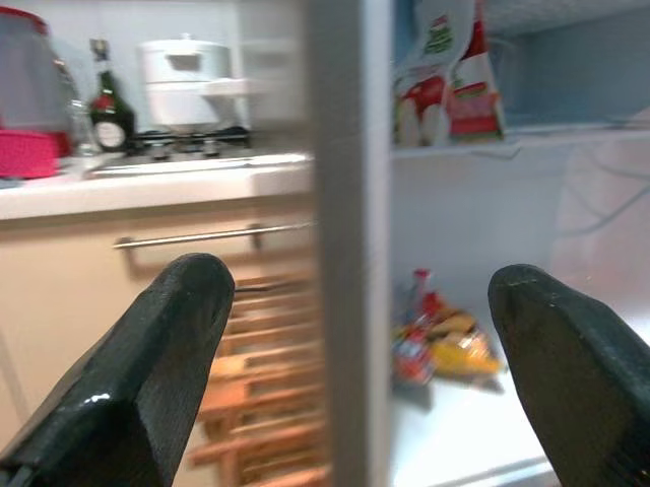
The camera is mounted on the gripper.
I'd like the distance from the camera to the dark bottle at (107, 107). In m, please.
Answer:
Estimated at 0.882m.
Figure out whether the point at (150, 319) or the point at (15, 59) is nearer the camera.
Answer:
Should be the point at (150, 319).
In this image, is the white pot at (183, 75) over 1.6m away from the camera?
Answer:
No
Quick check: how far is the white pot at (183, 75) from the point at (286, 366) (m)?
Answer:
It's about 0.658m.
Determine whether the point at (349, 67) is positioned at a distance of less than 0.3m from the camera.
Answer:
Yes
